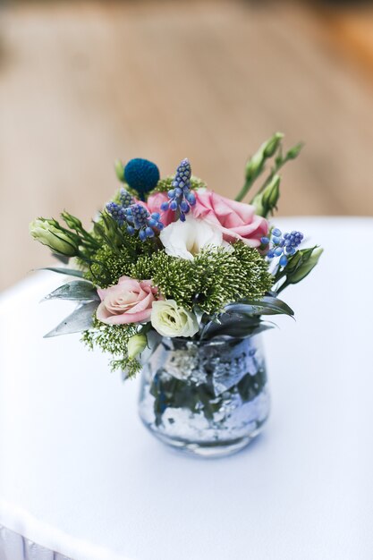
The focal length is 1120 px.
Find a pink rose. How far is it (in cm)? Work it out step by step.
Location: (231, 217)
Edge pixels: (196, 198), (265, 235)
Span in the image = √((265 − 196)² + (235 − 198)²) = 78 px
Physical span ≈ 5.5 cm
Depth = focal length × physical span / span in the image = 1120 × 5.5 / 78 = 79.0 cm
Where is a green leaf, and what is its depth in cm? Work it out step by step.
Location: (234, 326)
Edge pixels: (202, 330), (272, 325)
Span in the image = √((272 − 202)² + (330 − 325)²) = 70 px
Physical span ≈ 5.1 cm
Depth = focal length × physical span / span in the image = 1120 × 5.1 / 70 = 81.6 cm
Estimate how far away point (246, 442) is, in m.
0.88
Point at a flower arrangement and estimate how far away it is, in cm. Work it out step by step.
Location: (175, 258)
Edge pixels: (46, 296), (299, 232)
Span in the image = √((299 − 46)² + (296 − 232)²) = 261 px
Physical span ≈ 18.0 cm
Depth = focal length × physical span / span in the image = 1120 × 18.0 / 261 = 77.2 cm
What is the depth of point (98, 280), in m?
0.79
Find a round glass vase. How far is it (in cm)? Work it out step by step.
Location: (205, 394)
Edge pixels: (139, 402), (267, 387)
Span in the image = √((267 − 139)² + (402 − 387)²) = 129 px
Physical span ≈ 9.6 cm
Depth = focal length × physical span / span in the image = 1120 × 9.6 / 129 = 83.3 cm
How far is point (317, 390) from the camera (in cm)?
96.3
